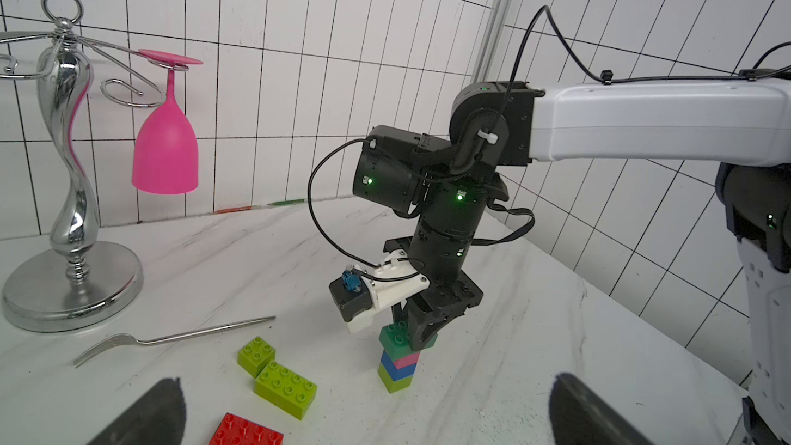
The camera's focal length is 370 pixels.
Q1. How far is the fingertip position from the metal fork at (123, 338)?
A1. 45 cm

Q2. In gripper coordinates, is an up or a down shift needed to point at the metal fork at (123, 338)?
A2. down

